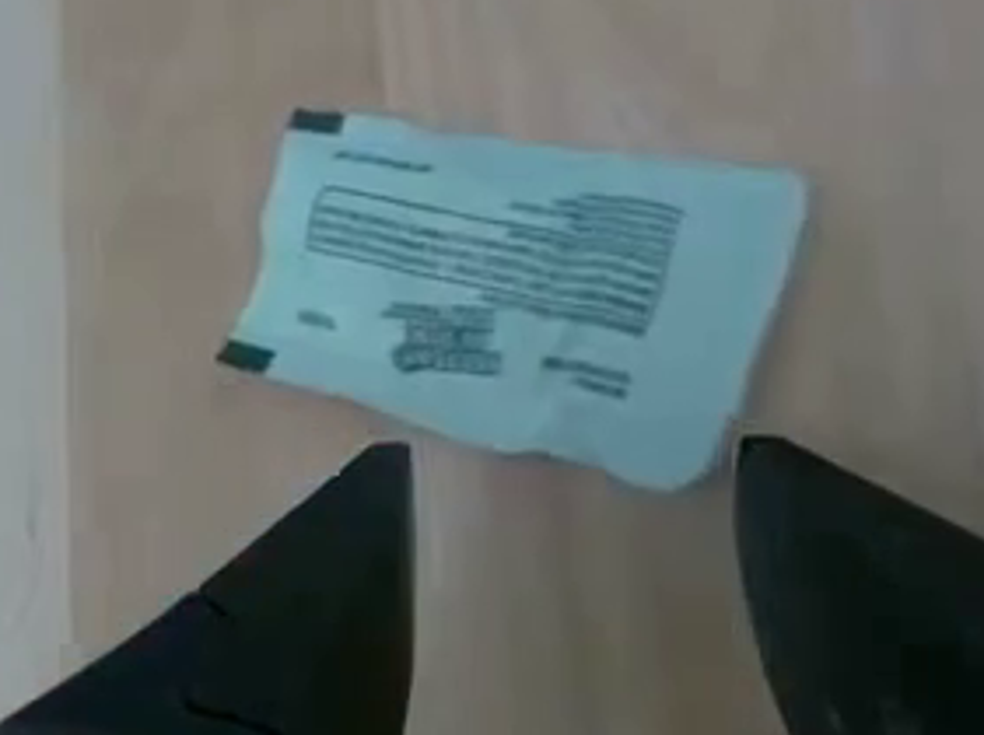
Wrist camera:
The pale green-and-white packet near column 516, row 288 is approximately 34 mm in width.
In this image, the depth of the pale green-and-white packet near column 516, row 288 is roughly 126 mm.
